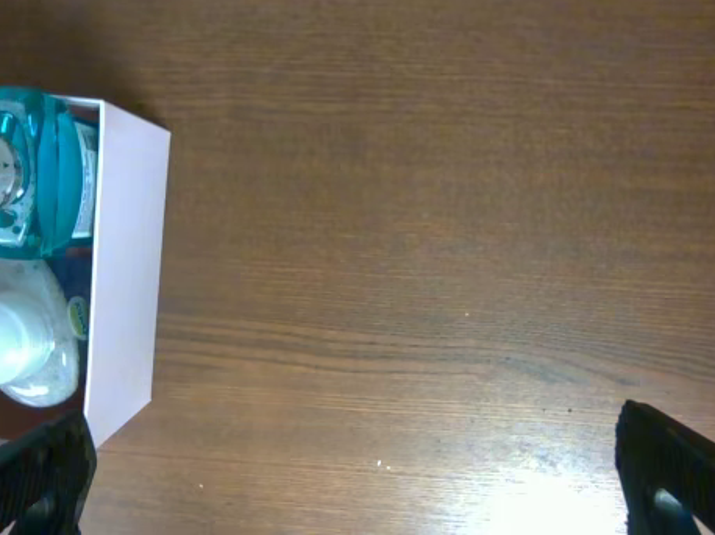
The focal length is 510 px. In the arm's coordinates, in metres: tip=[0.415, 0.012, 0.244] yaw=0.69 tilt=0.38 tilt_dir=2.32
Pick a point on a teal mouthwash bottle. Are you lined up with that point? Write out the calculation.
Teal mouthwash bottle: pixel (8, 169)
Spot straight below the gripper: (347, 286)
Error right in the picture ≈ -0.138 m
Error up in the picture ≈ 0.064 m
Picture right, in the arm's axes = (cos(yaw), sin(yaw)) = (cos(0.69), sin(0.69)) = (0.771, 0.637)
Picture up, in the arm's axes = (-sin(yaw), cos(yaw)) = (-0.637, 0.771)
Move = error right × picture right + error up × picture up = -0.138 × (0.771, 0.637) + 0.064 × (-0.637, 0.771) = (-0.147, -0.039) m
New position = tip + move = (0.415, 0.012) + (-0.147, -0.039) = (0.268, -0.027) m
Distance to move = √((-0.147)² + (-0.039)²) = 0.152 m
Lined up (within 0.02 m)? 0.152 ≥ 0.02, so no
